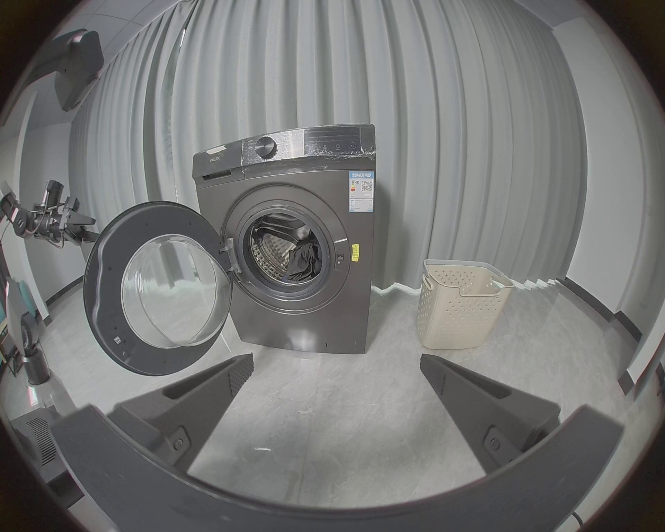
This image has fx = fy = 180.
Give a pixel on the drum, and its distance along the optical axis in centimeters.
(266,255), 88.7 cm
depth of point (263,235)
(in centimeters) Digits only.
86.9
Find the depth of point (295,308). (in centimeters) Digits only.
65.5
